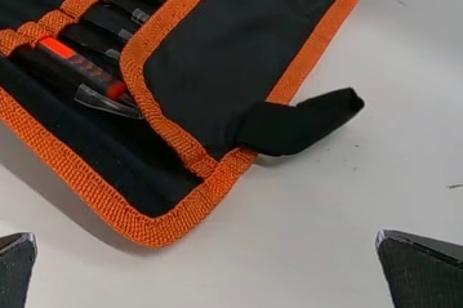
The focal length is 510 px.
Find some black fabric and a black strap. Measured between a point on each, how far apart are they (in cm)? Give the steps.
Black fabric: at (218, 65), depth ≈ 19.6 cm
Black strap: at (275, 129), depth ≈ 18.1 cm
Gap in the image plane ≈ 3.3 cm
Depth gap = 19.6 - 18.1 = 1.5 cm
Distance = sqrt(gap in the image plane^2 + depth gap^2) = sqrt(3.3^2 + 1.5^2) = 3.6 cm
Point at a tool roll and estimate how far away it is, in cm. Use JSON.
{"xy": [141, 31], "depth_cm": 19.1}
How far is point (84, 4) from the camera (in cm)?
20.0
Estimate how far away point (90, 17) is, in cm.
19.7
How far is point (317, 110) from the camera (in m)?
0.185
